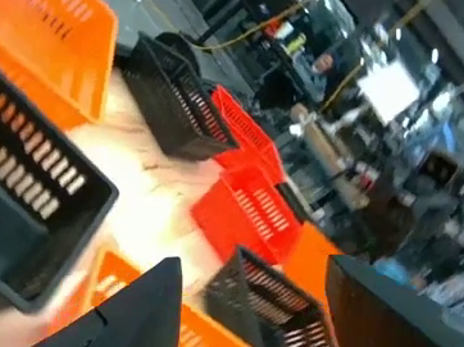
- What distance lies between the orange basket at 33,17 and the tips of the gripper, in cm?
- The orange basket at 33,17 sits 35.7 cm from the gripper's fingertips.
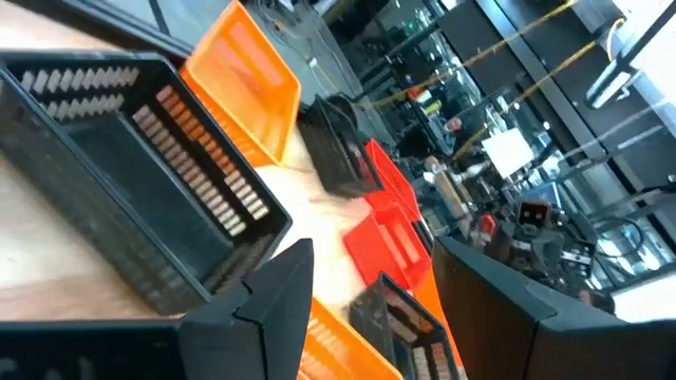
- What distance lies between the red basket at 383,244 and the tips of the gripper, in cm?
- The red basket at 383,244 sits 32.1 cm from the gripper's fingertips.
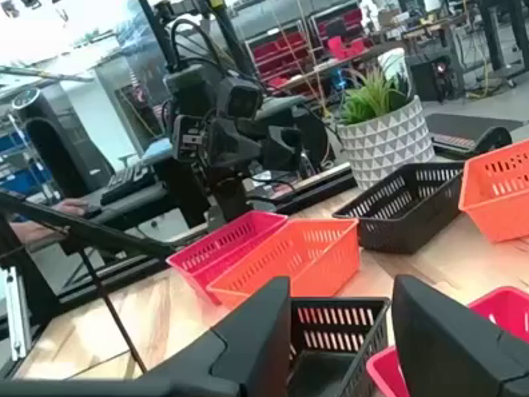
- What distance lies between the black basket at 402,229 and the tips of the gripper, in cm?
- The black basket at 402,229 sits 37.7 cm from the gripper's fingertips.
